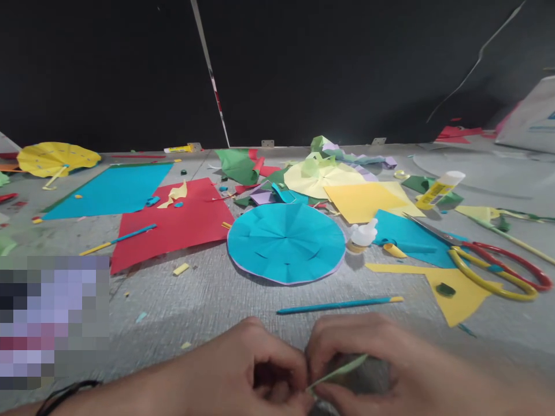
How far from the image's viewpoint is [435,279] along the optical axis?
0.281 metres

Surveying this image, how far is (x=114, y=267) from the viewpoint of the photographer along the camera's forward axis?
286 mm

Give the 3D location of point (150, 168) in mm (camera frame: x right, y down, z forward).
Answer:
(-418, -174, 591)

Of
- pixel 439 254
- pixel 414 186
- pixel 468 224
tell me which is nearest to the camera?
pixel 439 254

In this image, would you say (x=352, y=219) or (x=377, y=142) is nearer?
(x=352, y=219)

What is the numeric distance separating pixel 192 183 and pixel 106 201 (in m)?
0.208

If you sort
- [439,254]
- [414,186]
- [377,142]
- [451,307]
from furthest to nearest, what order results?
1. [377,142]
2. [414,186]
3. [439,254]
4. [451,307]

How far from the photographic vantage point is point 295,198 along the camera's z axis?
16.59 inches

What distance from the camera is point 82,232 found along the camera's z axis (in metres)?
0.354

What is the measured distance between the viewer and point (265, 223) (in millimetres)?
345

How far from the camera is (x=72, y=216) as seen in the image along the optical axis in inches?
15.69

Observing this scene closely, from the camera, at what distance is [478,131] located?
0.931 metres

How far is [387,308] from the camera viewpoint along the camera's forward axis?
0.245m

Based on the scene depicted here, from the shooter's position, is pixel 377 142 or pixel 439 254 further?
pixel 377 142

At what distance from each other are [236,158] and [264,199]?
25.5 cm

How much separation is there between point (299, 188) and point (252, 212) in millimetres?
160

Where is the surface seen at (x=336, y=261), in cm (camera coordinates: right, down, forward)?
(9.0, 10.9, 29.7)

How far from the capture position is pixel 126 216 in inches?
15.30

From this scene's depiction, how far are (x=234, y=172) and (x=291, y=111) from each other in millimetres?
1696

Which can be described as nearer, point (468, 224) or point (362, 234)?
point (362, 234)

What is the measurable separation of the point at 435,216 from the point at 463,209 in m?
0.072

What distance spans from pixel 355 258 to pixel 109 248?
0.421 meters

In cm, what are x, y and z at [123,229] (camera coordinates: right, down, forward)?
(-30.3, 5.6, 35.4)
